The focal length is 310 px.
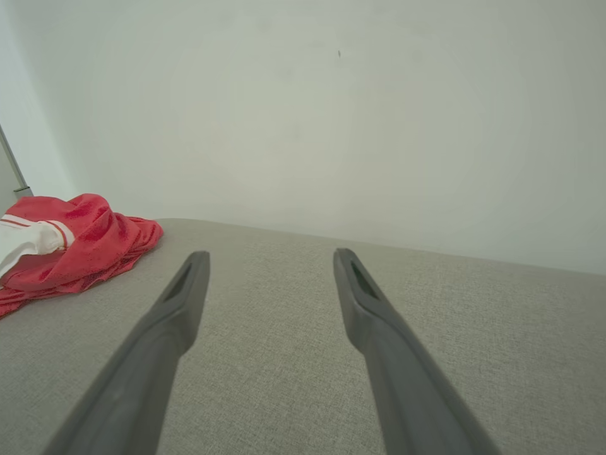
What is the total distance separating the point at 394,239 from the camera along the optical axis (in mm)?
565

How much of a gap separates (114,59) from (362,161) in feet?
2.08

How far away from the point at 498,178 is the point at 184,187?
648 millimetres

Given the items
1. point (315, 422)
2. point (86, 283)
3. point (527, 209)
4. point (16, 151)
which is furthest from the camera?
point (16, 151)

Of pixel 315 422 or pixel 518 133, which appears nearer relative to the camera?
pixel 315 422

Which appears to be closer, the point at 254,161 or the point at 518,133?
the point at 518,133

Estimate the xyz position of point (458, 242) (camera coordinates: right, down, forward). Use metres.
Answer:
(0.254, 0.025, 0.517)

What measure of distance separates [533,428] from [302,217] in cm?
50.3

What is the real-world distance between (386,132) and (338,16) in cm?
18.5

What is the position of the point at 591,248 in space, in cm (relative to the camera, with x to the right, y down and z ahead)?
(39.9, 2.8, 43.6)

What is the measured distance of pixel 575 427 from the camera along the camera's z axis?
0.546 ft

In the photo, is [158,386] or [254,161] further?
[254,161]

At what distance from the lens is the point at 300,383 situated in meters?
0.21

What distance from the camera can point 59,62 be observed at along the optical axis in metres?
0.82

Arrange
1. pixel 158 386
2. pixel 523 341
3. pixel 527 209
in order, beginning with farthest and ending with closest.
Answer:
pixel 527 209, pixel 523 341, pixel 158 386

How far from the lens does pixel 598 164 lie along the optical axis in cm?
40.6

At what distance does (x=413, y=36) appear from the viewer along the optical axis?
453 millimetres

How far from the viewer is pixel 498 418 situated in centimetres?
17.6

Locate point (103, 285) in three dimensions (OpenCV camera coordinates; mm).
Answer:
(-244, 71, 362)

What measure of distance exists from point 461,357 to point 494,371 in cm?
2.1

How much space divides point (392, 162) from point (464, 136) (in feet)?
0.35

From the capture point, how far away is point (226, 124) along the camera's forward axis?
644mm

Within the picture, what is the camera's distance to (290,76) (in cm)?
55.0
